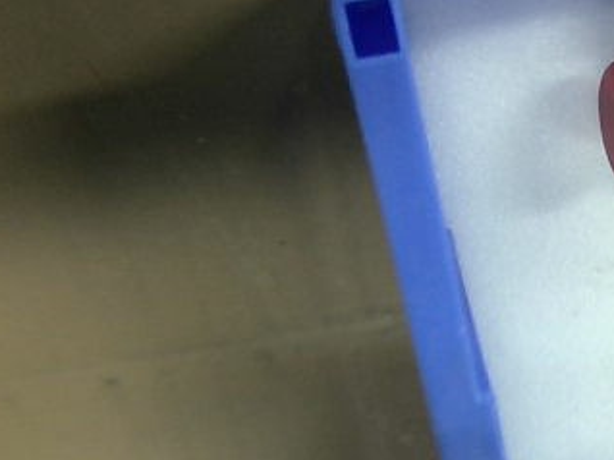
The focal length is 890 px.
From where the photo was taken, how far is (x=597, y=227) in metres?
0.290

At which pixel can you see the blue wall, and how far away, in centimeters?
(433, 296), 18.1 centimeters

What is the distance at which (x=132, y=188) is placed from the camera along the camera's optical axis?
0.319 m

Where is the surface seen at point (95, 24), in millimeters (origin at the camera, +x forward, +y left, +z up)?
(302, 67, 66)

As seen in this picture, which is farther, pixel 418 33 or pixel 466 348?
pixel 418 33

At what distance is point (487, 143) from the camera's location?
28.2cm

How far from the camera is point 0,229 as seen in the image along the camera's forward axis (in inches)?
12.89

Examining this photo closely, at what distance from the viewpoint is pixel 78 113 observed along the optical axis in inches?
12.27

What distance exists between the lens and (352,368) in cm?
33.7

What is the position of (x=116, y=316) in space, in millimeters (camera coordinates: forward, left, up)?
(336, 69, -32)

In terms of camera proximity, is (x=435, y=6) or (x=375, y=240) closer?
(x=435, y=6)

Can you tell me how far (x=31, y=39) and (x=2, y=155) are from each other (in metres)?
0.041

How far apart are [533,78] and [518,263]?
6.3 centimetres

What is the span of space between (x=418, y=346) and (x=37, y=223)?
18.4 centimetres

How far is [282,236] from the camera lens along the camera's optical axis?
322 mm

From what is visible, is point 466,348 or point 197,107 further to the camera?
point 197,107

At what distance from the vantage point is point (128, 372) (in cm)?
34.3

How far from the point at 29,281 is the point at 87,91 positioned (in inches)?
2.88
